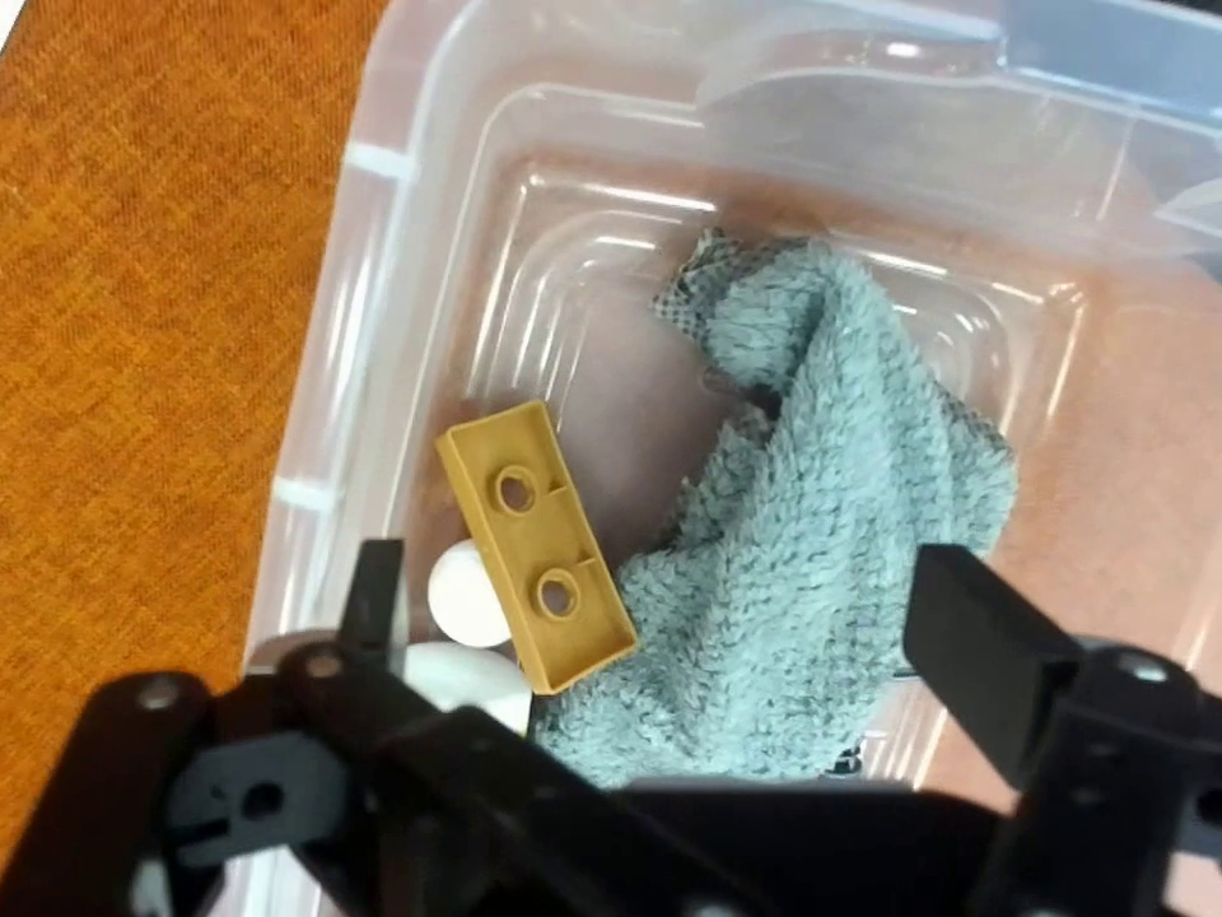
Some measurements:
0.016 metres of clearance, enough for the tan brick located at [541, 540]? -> nope
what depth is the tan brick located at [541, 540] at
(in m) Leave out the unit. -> 0.301
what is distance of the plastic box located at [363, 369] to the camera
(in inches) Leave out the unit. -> 7.7
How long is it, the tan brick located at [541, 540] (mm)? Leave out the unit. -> 89
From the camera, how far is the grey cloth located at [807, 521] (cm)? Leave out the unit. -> 27.5
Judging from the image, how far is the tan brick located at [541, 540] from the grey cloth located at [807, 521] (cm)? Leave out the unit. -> 8.1
